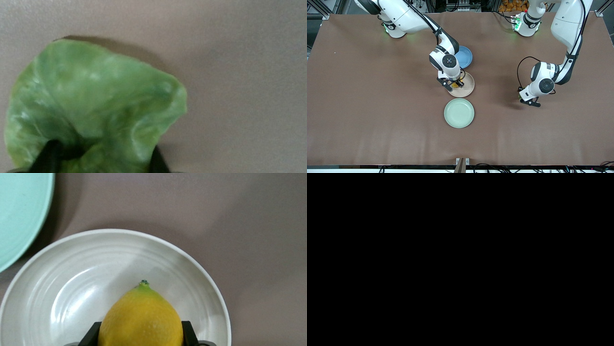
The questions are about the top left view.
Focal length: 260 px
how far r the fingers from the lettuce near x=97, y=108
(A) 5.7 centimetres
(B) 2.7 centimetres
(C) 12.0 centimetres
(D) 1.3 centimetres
(A) 5.7 centimetres
